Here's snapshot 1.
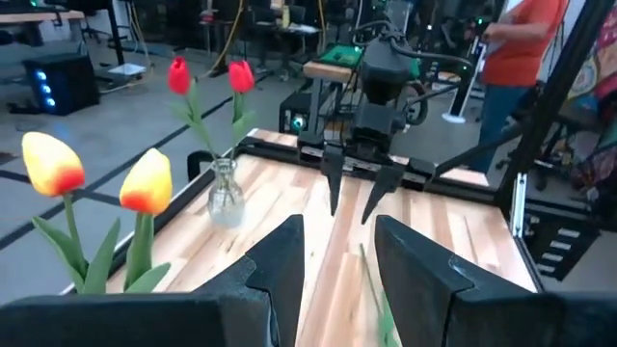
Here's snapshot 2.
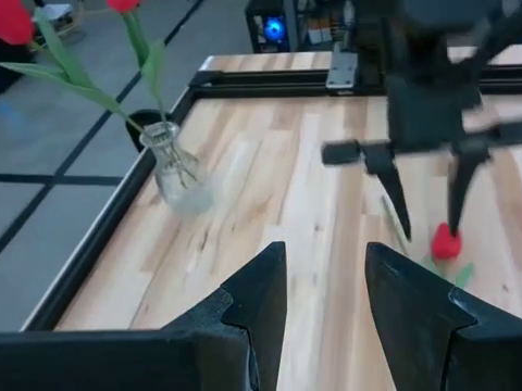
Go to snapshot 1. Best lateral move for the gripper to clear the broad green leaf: right.
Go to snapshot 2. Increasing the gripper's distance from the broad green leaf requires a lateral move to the right.
